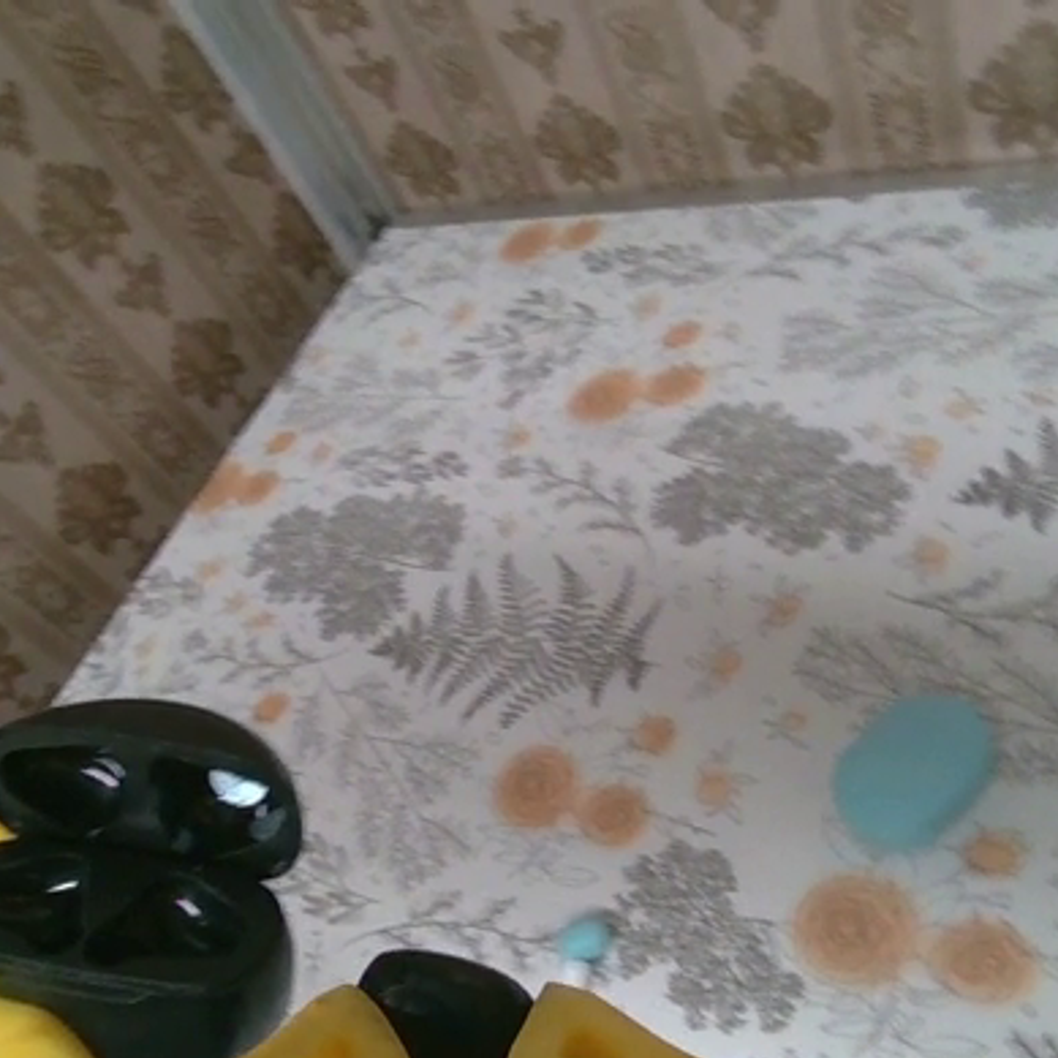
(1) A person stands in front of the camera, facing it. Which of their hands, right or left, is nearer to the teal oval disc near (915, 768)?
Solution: left
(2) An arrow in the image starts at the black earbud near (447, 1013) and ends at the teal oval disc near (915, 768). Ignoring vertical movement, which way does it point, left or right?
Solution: right
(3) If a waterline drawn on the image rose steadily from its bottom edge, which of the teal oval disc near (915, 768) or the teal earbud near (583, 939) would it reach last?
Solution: the teal oval disc
